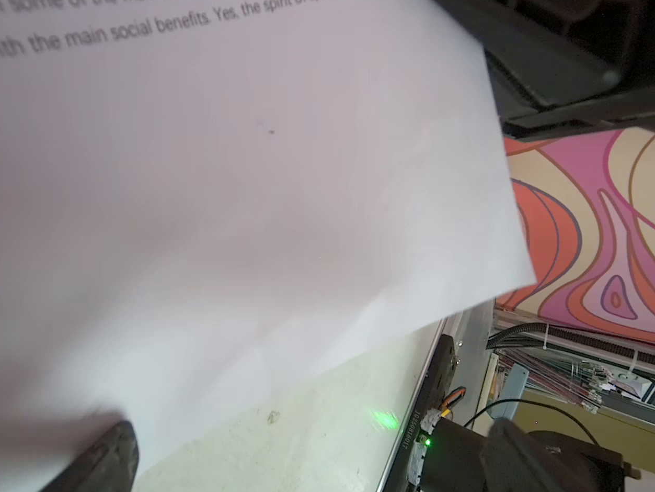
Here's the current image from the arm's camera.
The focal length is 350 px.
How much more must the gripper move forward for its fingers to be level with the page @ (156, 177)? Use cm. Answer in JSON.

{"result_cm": 2}

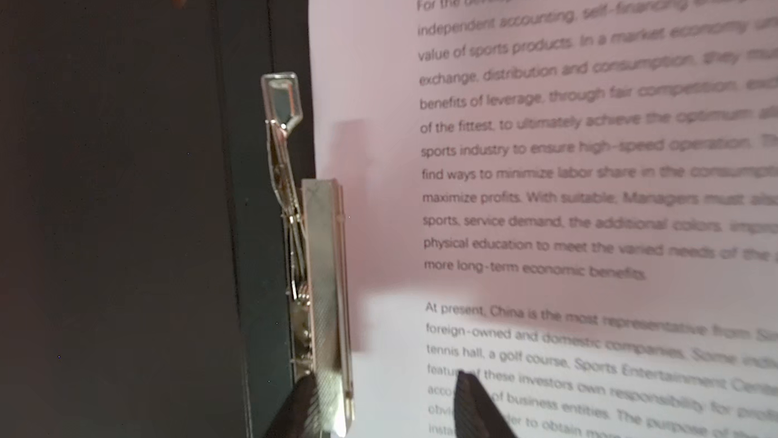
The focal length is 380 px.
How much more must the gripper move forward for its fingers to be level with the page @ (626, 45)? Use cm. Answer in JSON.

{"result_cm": 4}

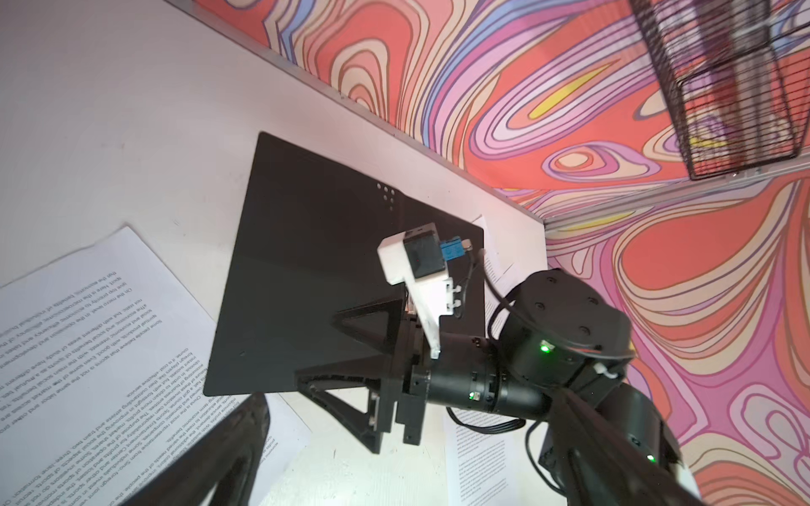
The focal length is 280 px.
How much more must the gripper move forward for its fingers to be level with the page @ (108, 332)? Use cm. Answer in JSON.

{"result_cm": 14}

